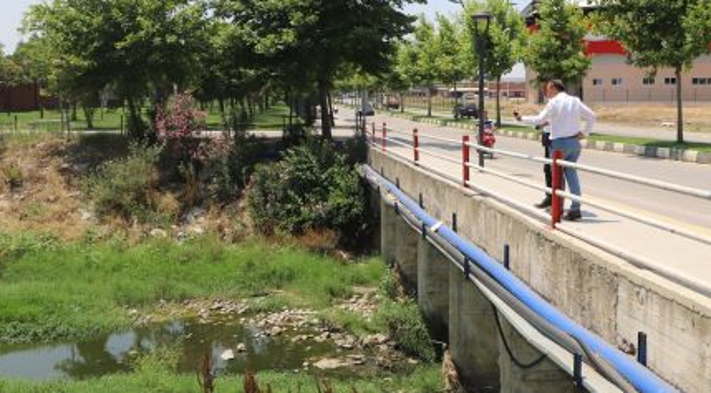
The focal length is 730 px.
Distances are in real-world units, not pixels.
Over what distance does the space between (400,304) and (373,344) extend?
143 centimetres

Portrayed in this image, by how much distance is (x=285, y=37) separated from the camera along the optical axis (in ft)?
70.0

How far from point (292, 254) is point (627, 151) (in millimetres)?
12144

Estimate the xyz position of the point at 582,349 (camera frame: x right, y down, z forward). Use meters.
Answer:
(1.64, 1.10, 5.27)

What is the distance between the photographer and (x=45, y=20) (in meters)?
23.7

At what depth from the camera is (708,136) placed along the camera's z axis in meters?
30.5

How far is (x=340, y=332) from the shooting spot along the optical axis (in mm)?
15016

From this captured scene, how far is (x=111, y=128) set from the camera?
34.6 m

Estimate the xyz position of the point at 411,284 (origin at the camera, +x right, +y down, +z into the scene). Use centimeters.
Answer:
(129, 199, 1667)

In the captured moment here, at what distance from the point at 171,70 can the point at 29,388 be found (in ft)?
45.5

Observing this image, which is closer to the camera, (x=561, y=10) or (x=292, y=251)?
(x=292, y=251)

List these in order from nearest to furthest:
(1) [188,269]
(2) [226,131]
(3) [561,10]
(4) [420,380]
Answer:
(4) [420,380]
(1) [188,269]
(2) [226,131]
(3) [561,10]

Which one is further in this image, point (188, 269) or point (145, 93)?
point (145, 93)

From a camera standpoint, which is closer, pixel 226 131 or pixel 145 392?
pixel 145 392

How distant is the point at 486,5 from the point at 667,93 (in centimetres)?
2053

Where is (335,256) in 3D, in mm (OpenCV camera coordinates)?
(-521, 1586, 19679)

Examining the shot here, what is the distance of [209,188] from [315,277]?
662cm

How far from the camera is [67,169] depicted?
996 inches

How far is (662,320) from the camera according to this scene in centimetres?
456

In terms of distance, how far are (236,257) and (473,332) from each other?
10314 millimetres

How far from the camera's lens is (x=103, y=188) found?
76.1 ft

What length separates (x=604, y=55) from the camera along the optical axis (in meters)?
55.7

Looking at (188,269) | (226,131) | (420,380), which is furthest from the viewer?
(226,131)
